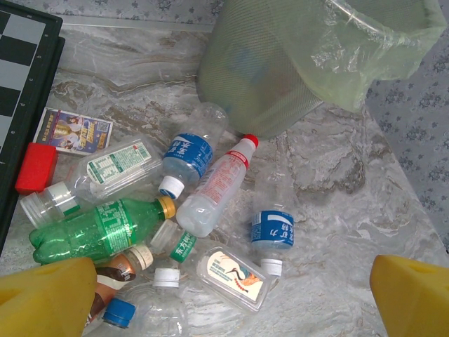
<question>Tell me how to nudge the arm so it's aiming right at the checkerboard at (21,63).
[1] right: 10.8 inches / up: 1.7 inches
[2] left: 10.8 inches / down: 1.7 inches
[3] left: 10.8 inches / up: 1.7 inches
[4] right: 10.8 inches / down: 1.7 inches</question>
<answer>[3] left: 10.8 inches / up: 1.7 inches</answer>
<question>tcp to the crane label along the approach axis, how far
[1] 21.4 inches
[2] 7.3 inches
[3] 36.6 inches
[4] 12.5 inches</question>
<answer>[2] 7.3 inches</answer>
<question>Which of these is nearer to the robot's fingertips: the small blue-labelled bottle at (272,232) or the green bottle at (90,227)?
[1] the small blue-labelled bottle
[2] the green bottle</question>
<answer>[2] the green bottle</answer>
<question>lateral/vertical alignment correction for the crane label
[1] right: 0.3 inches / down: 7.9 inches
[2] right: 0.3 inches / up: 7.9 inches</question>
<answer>[1] right: 0.3 inches / down: 7.9 inches</answer>
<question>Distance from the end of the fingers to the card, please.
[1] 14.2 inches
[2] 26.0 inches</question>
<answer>[1] 14.2 inches</answer>
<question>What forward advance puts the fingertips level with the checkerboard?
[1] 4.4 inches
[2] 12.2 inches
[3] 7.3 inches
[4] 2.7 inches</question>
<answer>[2] 12.2 inches</answer>
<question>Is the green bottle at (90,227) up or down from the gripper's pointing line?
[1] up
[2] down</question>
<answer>[2] down</answer>
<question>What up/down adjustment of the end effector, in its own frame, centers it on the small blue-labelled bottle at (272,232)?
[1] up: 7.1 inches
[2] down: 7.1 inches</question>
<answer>[2] down: 7.1 inches</answer>
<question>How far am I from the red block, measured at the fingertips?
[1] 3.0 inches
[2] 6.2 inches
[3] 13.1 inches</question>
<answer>[3] 13.1 inches</answer>
